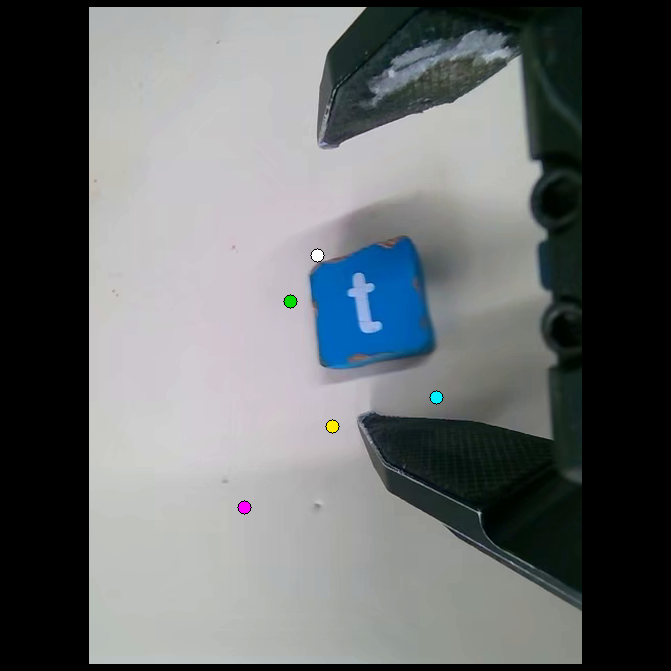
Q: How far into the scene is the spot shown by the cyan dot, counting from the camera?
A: Approximately 10.4 cm
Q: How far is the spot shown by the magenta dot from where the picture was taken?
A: Approximately 12.0 cm
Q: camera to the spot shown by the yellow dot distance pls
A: Approximately 11.4 cm
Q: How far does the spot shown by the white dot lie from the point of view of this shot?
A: Approximately 12.5 cm
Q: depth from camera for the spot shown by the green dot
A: Approximately 12.5 cm
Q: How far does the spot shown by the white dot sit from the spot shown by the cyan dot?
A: Approximately 5.6 cm
